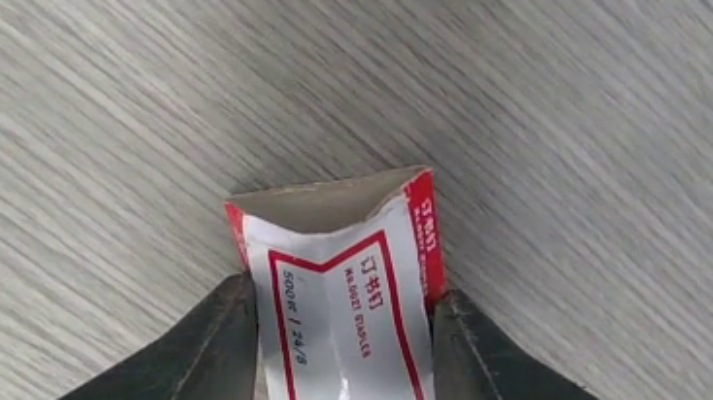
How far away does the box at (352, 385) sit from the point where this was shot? 14.4 centimeters.
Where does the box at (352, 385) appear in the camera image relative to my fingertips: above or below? Below.
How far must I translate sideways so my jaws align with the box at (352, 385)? 0.2 centimeters to the right.
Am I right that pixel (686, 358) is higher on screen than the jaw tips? No.
